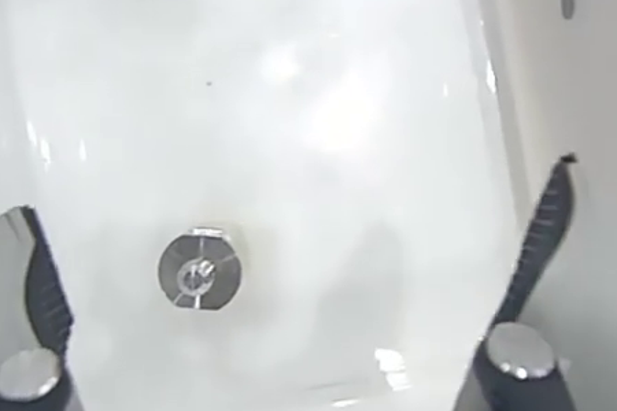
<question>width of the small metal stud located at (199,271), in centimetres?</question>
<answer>2.5cm, roughly.</answer>
